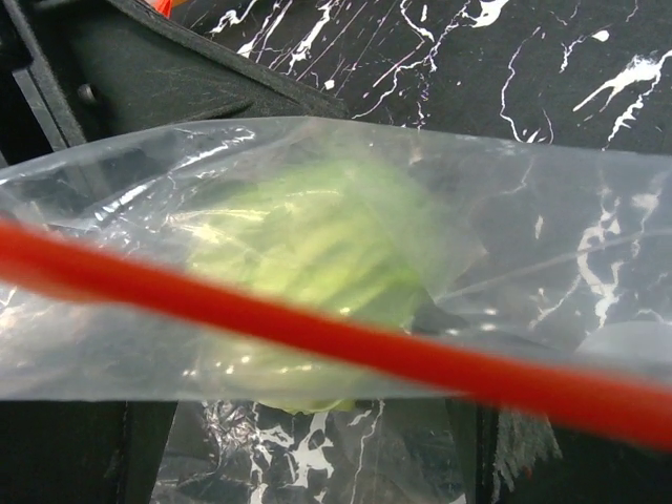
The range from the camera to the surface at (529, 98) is 7.5 inches.
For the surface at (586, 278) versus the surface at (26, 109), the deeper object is the surface at (586, 278).
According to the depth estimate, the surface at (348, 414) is 7.1 inches from the camera.
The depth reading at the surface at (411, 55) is 8.8 inches.
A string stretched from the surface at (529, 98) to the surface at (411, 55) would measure 2.7 inches.
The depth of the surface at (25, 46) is 4.3 inches.
